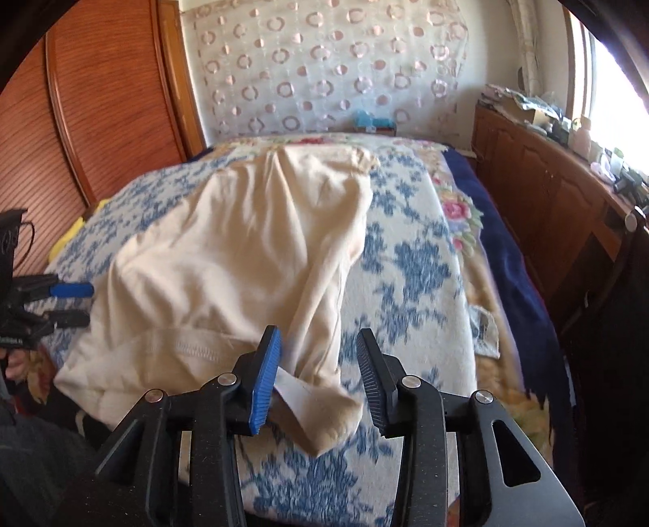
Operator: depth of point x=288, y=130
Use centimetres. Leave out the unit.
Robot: 190.6
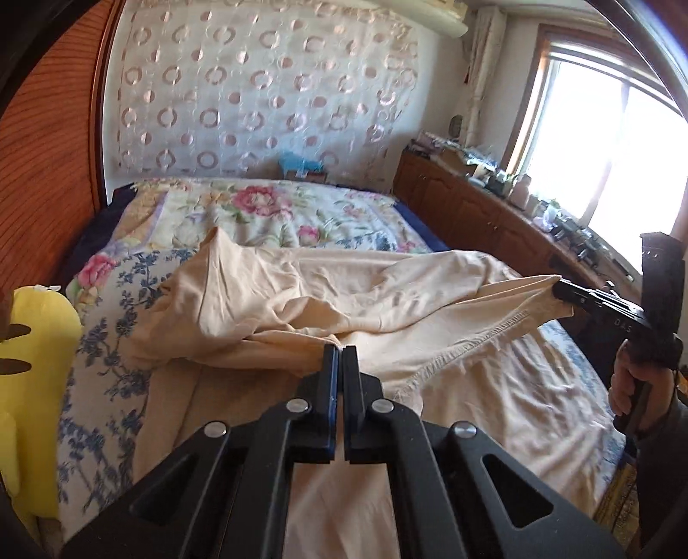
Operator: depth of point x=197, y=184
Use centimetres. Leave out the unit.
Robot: 102.2
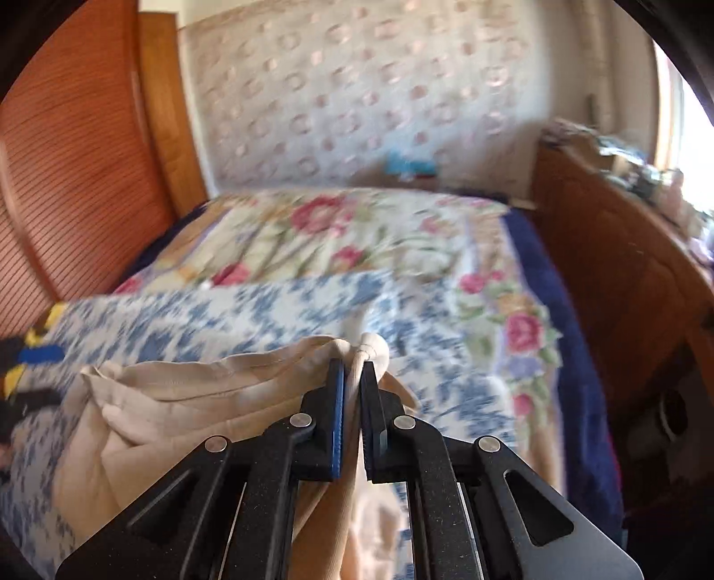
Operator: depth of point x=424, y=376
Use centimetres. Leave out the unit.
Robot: 19.2
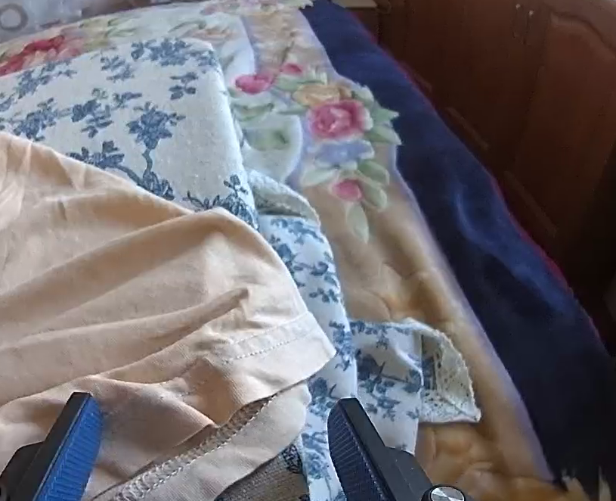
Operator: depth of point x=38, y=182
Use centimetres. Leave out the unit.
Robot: 19.3
